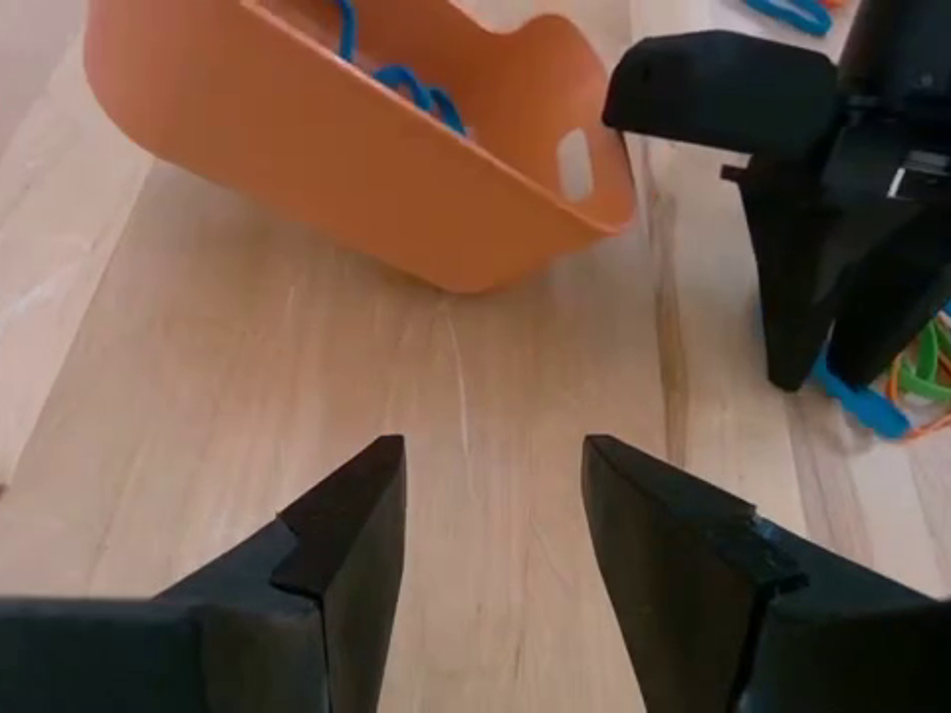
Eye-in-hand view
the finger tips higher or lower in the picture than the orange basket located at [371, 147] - Lower.
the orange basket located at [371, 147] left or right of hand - Left.
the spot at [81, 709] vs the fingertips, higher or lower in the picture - Lower.
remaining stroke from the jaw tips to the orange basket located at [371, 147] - 7cm.
